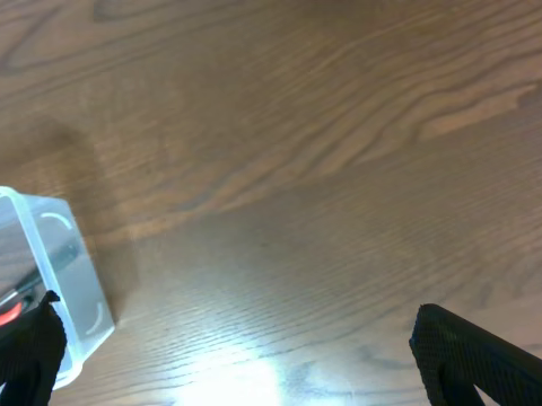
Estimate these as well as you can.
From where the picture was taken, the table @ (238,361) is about 39.4 centimetres away.
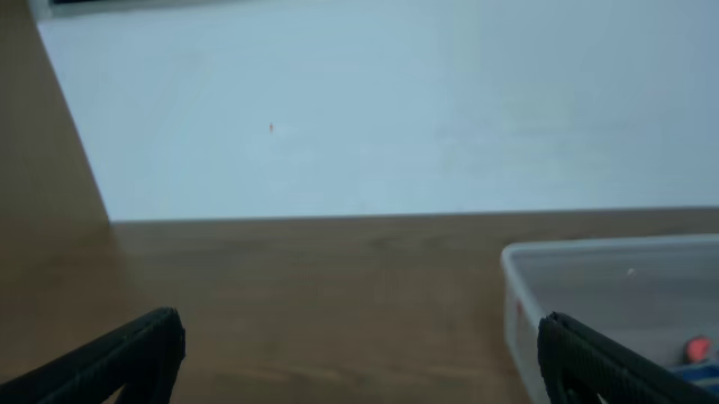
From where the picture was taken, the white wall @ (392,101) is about 57.3 centimetres away.
